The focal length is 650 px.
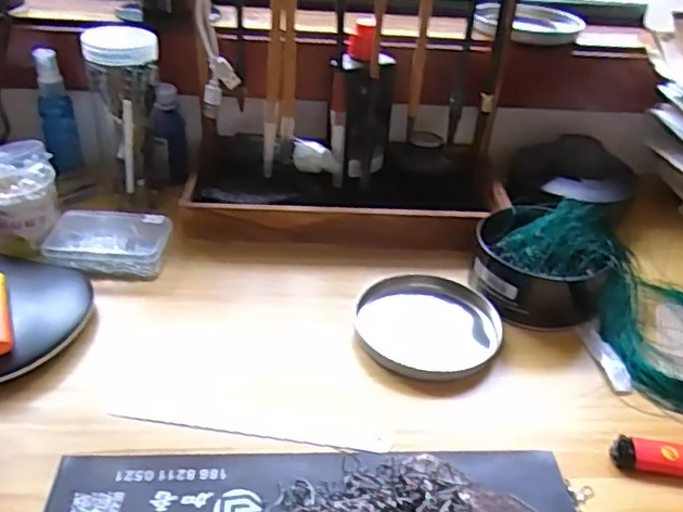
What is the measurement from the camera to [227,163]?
66.5 cm

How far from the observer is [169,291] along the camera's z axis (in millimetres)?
542

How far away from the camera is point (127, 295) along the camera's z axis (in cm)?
52.4

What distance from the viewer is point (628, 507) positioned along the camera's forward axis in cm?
38.8

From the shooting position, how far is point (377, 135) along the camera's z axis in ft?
2.154

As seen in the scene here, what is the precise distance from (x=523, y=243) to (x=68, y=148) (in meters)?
0.444

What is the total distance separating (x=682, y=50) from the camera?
0.589m

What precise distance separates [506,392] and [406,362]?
0.074 m

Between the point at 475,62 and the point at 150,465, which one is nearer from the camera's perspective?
the point at 150,465

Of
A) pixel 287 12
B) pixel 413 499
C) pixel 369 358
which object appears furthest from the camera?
pixel 287 12

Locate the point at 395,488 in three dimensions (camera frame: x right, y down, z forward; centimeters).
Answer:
(3.0, 13.1, 36.5)

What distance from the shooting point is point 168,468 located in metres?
0.389

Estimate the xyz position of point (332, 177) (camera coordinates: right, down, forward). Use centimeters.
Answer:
(-0.9, -7.6, 63.2)

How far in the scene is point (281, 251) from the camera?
0.592 meters

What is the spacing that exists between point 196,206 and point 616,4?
1.778 ft

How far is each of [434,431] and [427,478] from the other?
0.164ft

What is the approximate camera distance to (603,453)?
0.417 metres

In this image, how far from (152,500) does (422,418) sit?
0.581 ft

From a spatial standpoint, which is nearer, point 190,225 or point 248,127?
point 190,225

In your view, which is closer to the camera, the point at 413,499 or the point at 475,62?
the point at 413,499

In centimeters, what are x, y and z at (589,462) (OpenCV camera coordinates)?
(15.7, 13.0, 41.1)

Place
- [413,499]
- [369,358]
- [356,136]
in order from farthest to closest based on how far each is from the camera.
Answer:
[356,136], [369,358], [413,499]

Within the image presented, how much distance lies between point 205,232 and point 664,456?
394 millimetres
